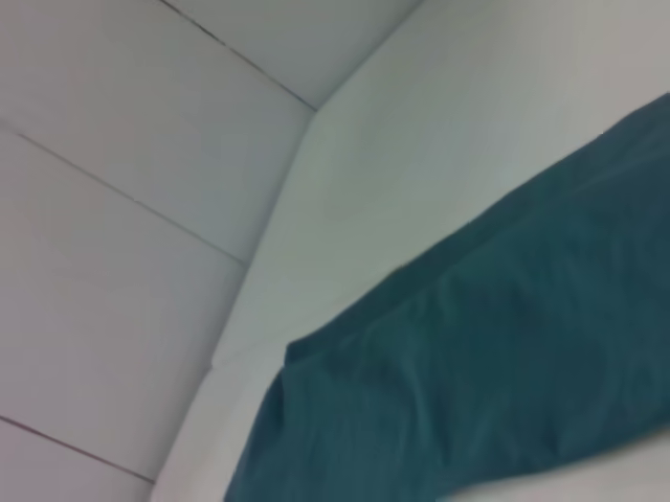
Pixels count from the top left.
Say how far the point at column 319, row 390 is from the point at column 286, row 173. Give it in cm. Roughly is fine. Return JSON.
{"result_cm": 71}
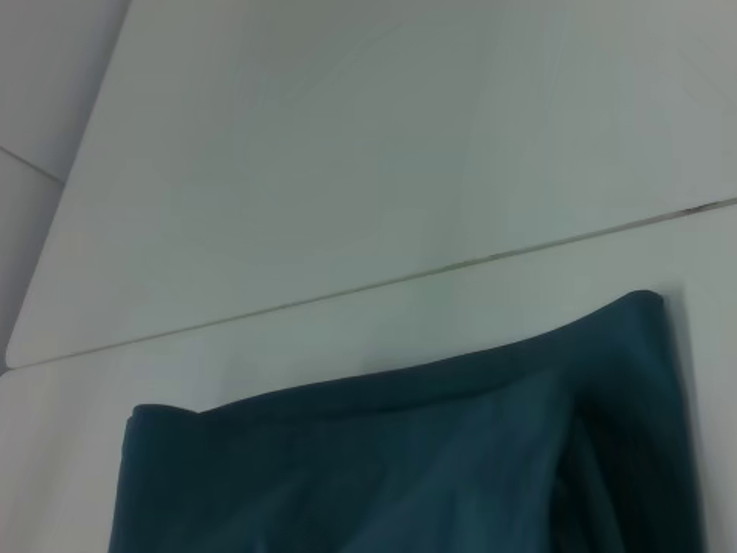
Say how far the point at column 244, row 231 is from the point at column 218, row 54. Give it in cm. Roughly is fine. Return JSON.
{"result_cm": 24}
